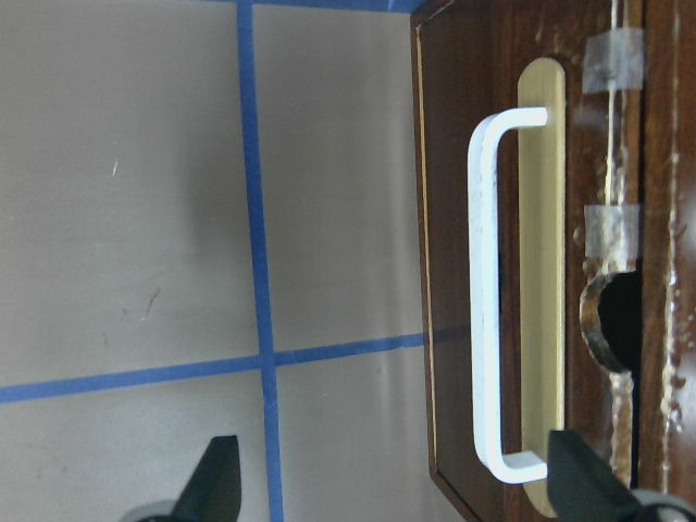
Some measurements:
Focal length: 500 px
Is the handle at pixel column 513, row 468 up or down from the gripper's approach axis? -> Down
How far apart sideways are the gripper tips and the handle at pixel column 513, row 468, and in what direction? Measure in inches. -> Right by 2.4 in
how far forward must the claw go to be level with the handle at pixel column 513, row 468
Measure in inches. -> 2.7 in
